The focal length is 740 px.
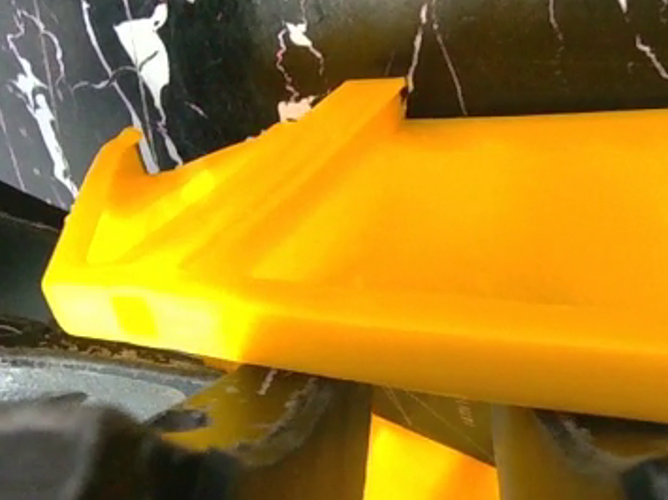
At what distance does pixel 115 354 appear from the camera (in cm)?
15.4

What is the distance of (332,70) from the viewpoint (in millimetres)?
160

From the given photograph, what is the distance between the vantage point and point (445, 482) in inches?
7.73

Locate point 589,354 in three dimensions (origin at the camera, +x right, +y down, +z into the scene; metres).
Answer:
(0.026, 0.011, 0.074)

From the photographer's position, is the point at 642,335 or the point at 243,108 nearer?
the point at 642,335

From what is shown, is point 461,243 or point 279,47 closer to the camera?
point 461,243

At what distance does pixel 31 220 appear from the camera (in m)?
0.18

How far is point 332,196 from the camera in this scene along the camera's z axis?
125 millimetres

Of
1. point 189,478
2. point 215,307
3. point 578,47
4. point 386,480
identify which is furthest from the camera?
point 386,480

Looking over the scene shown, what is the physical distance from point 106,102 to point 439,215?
12.1cm

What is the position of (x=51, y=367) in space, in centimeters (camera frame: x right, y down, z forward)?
(-5.3, 2.2, 14.9)

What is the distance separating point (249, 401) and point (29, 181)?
17.9 cm

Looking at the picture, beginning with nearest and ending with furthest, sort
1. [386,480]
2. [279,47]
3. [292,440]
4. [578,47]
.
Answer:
[292,440]
[578,47]
[279,47]
[386,480]

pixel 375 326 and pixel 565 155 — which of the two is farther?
pixel 565 155

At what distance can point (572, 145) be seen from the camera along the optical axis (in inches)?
4.68

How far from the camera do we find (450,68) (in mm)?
145

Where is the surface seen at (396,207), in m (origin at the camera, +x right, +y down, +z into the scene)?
(0.010, -0.007, 0.117)

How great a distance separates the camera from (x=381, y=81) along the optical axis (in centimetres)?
15.4

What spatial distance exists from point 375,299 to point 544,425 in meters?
0.03

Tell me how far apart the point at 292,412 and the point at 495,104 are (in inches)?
3.44

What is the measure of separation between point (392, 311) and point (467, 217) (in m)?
0.03

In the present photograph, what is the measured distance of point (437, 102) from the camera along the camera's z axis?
151mm
